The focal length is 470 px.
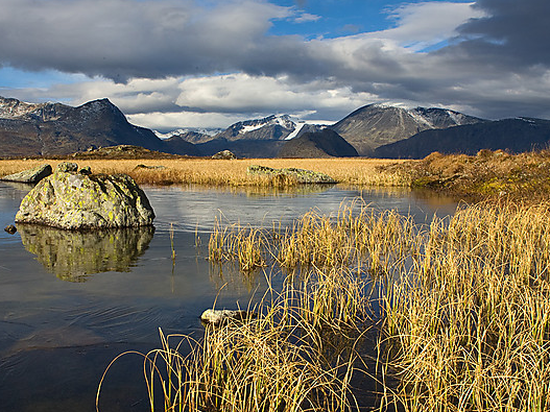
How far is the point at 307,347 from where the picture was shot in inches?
254

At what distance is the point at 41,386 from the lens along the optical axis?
535 centimetres

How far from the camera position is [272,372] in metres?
4.92

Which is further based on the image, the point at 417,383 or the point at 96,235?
the point at 96,235

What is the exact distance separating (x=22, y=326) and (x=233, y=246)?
5872 millimetres

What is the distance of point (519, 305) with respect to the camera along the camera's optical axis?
7.61 metres

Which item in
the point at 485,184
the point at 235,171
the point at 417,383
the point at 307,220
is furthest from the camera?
the point at 235,171

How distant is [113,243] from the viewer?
46.2ft

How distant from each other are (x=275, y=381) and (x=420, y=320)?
2763 millimetres

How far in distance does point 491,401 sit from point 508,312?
8.27 ft

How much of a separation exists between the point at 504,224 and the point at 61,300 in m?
13.5

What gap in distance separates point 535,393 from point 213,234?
1038cm

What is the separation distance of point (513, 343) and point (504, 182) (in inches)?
1058

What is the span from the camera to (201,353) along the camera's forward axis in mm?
5711

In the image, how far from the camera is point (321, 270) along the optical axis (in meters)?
10.7

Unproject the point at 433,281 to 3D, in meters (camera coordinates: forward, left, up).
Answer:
(9.80, -3.27, -1.57)

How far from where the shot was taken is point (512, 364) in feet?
19.4

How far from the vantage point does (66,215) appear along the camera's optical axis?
16.3m

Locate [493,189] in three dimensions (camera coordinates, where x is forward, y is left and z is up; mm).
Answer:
(30652, -13909, 1015)

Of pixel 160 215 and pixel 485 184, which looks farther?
pixel 485 184

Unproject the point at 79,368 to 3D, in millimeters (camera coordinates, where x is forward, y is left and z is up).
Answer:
(5815, 2463, -2058)

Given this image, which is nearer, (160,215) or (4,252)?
(4,252)

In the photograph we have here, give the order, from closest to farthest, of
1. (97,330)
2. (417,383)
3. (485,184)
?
(417,383) → (97,330) → (485,184)
